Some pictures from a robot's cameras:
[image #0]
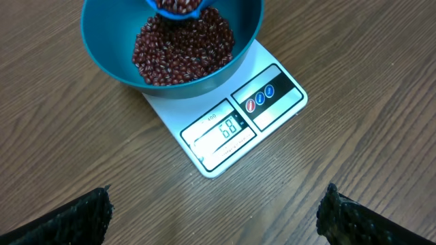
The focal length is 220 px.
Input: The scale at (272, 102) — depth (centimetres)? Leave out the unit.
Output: 25.6
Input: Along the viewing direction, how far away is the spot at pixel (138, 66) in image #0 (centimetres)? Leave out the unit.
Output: 25.1
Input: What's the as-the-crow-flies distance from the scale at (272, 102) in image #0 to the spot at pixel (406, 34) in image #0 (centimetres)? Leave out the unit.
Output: 21.5
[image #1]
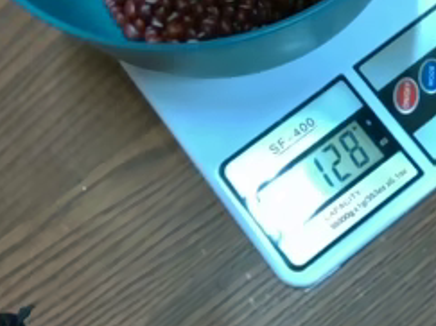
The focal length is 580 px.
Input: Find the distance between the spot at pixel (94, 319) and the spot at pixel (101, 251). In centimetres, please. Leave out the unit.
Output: 2.9
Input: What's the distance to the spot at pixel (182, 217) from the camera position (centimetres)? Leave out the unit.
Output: 26.9
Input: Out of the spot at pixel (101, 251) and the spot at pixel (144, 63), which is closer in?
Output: spot at pixel (144, 63)
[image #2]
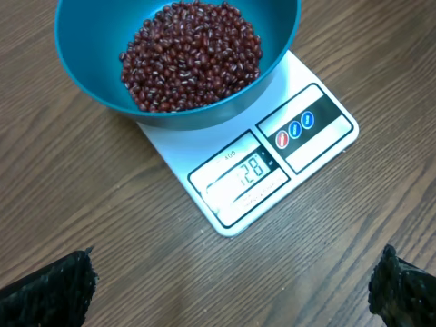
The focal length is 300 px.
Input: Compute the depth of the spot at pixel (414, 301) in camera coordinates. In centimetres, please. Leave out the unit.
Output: 7.3
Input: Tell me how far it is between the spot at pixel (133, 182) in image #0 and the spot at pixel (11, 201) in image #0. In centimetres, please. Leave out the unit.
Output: 14.5
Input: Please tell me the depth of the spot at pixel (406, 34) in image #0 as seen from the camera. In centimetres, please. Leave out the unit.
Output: 29.3
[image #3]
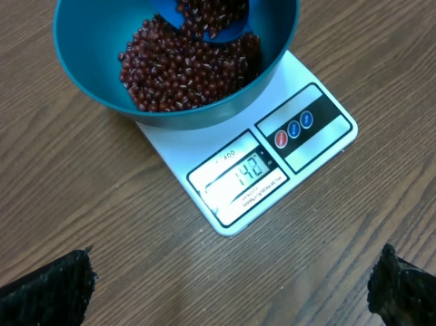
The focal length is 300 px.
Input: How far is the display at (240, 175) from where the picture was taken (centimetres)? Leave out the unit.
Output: 24.4
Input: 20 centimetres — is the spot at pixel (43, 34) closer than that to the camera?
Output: no
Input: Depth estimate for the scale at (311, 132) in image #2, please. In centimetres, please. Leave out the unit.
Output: 24.9
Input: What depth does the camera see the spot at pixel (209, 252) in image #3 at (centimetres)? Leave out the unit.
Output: 24.4
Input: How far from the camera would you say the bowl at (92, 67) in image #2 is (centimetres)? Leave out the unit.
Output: 22.5
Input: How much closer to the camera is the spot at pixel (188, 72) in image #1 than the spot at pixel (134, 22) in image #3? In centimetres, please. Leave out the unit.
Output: 5.5
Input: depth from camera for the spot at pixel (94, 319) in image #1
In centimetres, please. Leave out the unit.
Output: 26.5
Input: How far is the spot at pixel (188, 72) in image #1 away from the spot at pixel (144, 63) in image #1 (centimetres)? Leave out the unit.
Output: 1.7
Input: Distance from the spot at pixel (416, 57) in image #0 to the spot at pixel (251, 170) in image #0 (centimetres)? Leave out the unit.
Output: 26.0
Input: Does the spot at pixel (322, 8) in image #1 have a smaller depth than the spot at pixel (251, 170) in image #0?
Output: yes
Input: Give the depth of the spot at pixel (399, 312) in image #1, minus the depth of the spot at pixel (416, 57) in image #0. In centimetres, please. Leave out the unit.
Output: -4.6
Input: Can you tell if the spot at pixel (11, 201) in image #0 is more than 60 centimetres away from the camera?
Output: no
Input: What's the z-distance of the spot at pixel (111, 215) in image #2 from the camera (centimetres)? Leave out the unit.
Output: 26.7
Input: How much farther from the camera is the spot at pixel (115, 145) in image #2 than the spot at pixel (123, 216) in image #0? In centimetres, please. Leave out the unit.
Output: 4.6
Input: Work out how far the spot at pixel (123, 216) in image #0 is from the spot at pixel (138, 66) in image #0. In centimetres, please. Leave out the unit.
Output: 16.9
